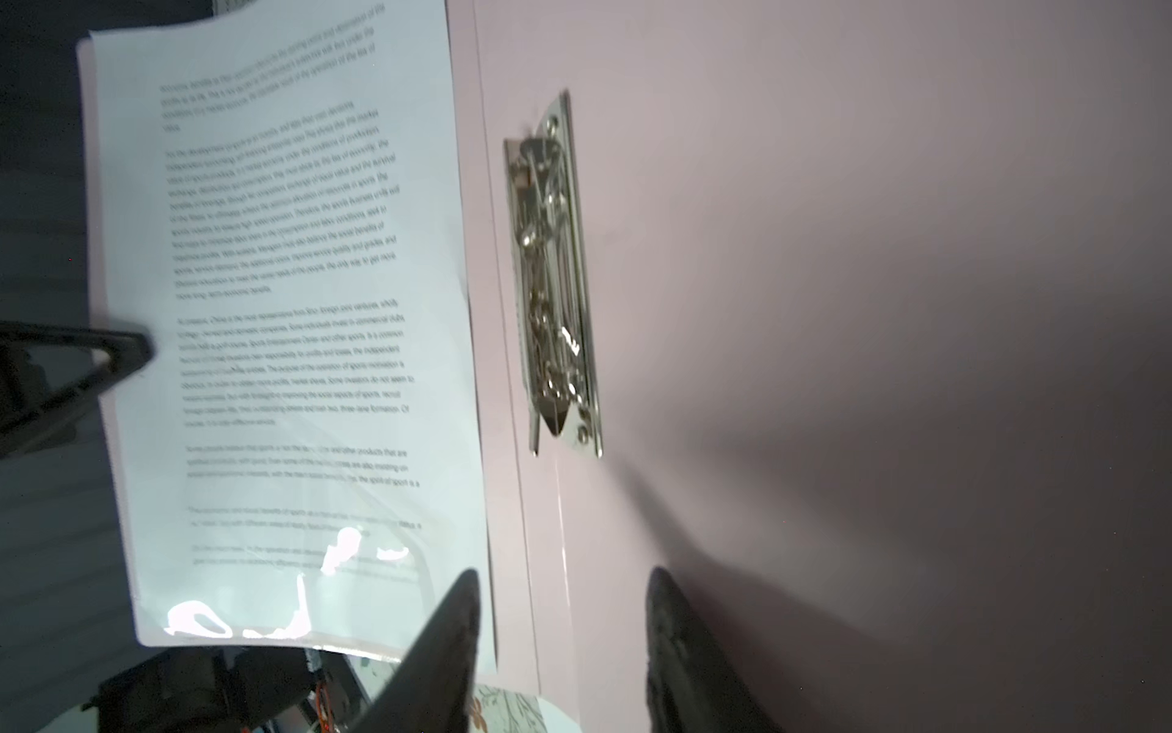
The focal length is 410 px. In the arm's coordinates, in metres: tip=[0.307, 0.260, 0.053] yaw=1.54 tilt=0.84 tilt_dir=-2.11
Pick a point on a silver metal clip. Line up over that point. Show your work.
Silver metal clip: pixel (539, 159)
Where the gripper would land: (654, 525)
Error right in the picture: about -0.038 m
Error up in the picture: about 0.106 m
Picture right, in the arm's axes = (cos(yaw), sin(yaw)) = (cos(1.54), sin(1.54)) = (0.031, 1.000)
Picture up, in the arm's axes = (-sin(yaw), cos(yaw)) = (-1.000, 0.031)
Move = error right * picture right + error up * picture up = -0.038 * (0.031, 1.000) + 0.106 * (-1.000, 0.031) = (-0.107, -0.035) m
Target = tip + move = (0.307, 0.260) + (-0.107, -0.035) = (0.200, 0.225) m
Length of the move = sqrt((-0.107)^2 + (-0.035)^2) = 0.113 m
Already lined up (within 0.02 m)? 0.113 >= 0.02, so no
